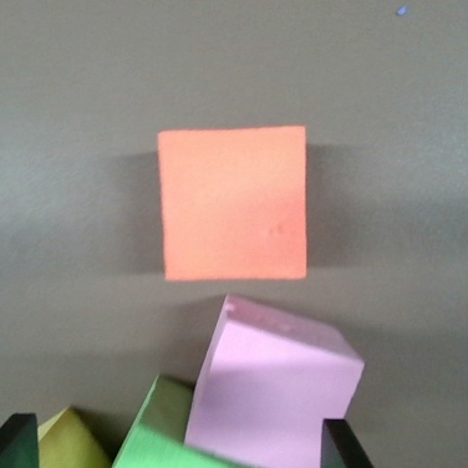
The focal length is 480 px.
Select down or up: on screen, which way is the pink block seen at [279, 372] from the orange foam cube seen at [233, 186]?
[A] down [B] up
A
Without moving the gripper, would the pink block seen at [279, 372] need to be moved left to get in line with it?
[A] Yes [B] No
A
Relative to the gripper, is the orange foam cube seen at [233, 186] positioned on the left or the right in this image?
[A] left [B] right
B
